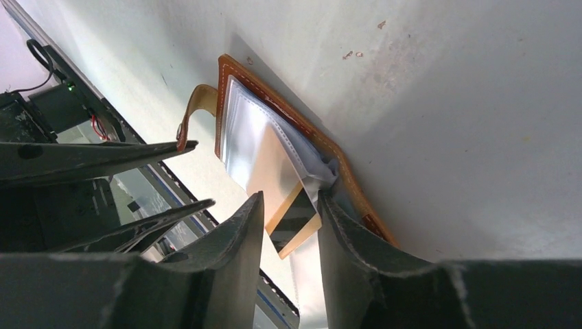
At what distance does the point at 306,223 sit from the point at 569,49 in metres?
0.116

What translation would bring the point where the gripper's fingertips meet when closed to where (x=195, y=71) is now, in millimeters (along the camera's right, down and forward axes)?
(-59, -75, 34)

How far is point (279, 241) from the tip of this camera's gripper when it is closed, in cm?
3.9

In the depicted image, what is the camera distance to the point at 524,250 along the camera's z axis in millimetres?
96

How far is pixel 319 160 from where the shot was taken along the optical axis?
0.431ft

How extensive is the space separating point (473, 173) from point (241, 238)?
0.248 ft

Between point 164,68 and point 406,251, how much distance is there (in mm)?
198

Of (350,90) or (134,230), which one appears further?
(134,230)

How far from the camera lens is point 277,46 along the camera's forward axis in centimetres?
12.3

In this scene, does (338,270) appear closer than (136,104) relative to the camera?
Yes

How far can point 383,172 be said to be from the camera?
0.396 ft

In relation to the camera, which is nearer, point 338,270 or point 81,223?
point 338,270

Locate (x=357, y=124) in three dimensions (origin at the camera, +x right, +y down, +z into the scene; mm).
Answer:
(25, -16, 116)

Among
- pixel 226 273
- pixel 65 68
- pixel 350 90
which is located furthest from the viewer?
pixel 65 68

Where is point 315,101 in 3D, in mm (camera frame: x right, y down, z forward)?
(9, -27, 125)

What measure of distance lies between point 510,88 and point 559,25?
0.016m

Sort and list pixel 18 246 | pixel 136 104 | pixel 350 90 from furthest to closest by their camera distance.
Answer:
pixel 136 104
pixel 18 246
pixel 350 90

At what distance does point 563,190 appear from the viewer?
79 millimetres

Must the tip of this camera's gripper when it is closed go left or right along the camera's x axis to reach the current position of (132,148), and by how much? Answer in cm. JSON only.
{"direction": "left", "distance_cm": 8.9}

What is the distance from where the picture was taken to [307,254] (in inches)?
6.98

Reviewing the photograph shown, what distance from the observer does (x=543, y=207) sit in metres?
0.085

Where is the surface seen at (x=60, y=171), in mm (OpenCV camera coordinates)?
(-120, 3, 151)

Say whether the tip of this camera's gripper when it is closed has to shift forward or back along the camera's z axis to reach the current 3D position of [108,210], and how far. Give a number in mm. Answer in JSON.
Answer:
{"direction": "forward", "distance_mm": 53}

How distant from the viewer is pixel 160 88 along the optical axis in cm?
24.0

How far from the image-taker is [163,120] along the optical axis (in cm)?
28.0

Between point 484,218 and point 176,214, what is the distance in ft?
0.498

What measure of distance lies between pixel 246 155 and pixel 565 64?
0.439ft
